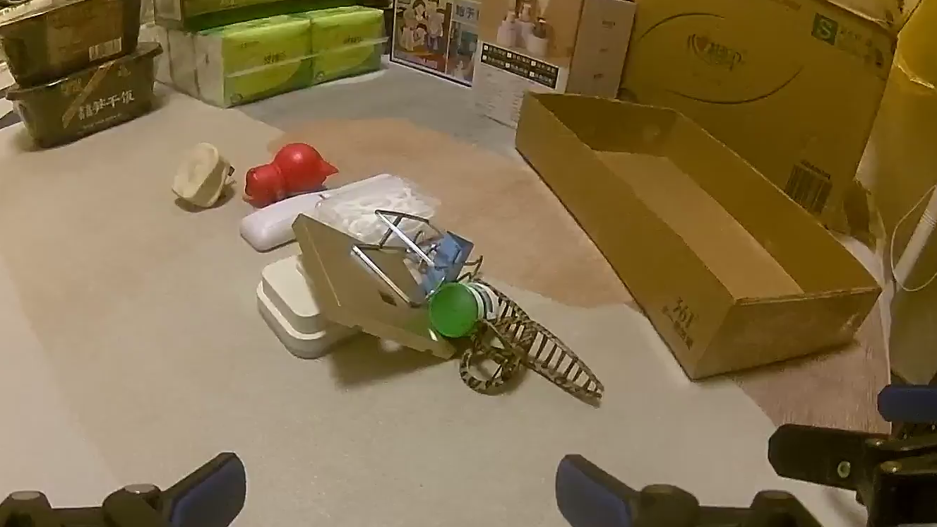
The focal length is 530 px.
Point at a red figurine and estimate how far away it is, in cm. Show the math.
Location: (300, 169)
Opposite edges: (246, 184), (325, 160)
Span in pixels = √((325 − 246)² + (184 − 160)²) = 83 px
Actual span ≈ 6.5 cm
Distance = focal length × actual span / span in pixels = 530 × 6.5 / 83 = 41.5 cm
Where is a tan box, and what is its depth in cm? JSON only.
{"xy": [731, 271], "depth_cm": 39.1}
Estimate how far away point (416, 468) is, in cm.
24.5
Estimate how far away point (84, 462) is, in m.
0.227
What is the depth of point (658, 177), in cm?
50.7
